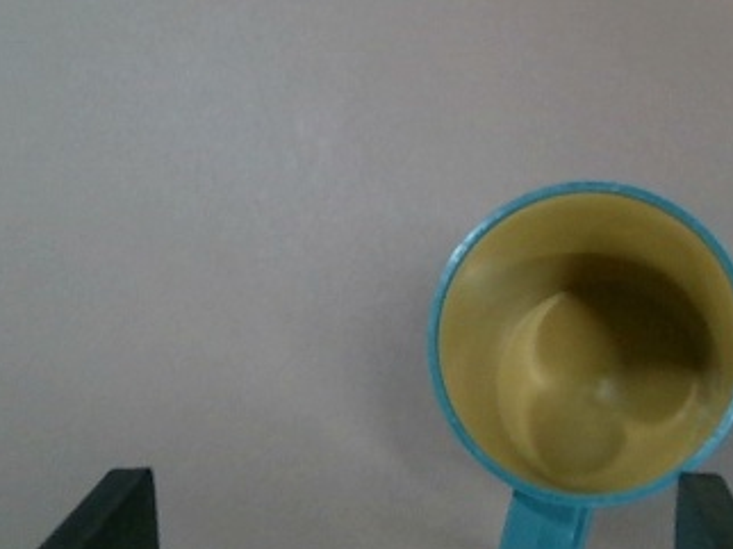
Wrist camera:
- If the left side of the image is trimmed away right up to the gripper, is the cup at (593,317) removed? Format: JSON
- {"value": "no"}
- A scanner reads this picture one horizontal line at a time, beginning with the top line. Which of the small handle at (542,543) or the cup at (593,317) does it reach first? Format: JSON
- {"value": "the cup"}
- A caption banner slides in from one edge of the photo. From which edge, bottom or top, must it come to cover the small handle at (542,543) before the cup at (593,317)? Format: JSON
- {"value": "bottom"}
